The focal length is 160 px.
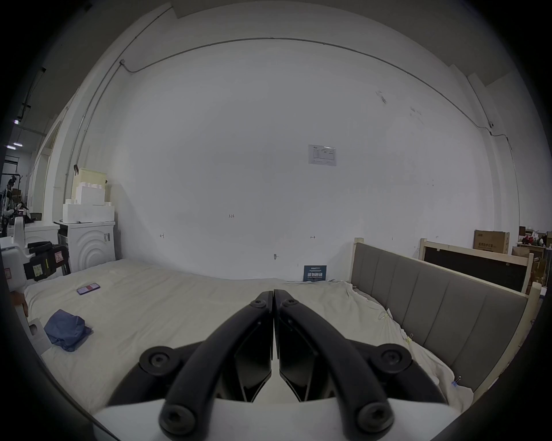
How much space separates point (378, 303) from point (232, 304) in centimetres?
74.8

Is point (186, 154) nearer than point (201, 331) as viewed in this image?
No

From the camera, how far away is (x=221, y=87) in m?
1.150

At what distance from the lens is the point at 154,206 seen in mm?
1179

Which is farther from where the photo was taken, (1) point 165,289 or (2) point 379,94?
(2) point 379,94

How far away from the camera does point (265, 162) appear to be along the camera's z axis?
1.180 metres

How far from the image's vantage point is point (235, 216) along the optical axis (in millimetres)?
1188

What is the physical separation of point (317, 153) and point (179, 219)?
1.221 m

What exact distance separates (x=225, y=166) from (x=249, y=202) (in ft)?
1.134

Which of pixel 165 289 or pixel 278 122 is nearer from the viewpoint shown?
pixel 165 289

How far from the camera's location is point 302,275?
1197 mm

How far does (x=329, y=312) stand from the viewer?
0.684 metres

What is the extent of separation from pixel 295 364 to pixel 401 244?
1602mm

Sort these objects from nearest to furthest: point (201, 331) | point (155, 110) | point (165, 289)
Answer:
point (201, 331) → point (165, 289) → point (155, 110)

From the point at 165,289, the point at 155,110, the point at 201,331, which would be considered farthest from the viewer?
the point at 155,110

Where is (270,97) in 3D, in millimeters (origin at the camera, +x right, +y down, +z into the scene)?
(-53, -1077, 1162)

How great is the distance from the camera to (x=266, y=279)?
3.855ft

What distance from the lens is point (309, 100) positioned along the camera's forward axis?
1168 mm

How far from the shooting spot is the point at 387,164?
3.892 ft

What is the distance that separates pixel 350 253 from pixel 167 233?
4.996 feet

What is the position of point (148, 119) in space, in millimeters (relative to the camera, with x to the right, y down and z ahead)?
(-1345, -1069, 1147)

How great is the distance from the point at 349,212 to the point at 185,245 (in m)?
1.334

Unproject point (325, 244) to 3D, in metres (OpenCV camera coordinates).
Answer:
(0.369, 0.179, 1.197)
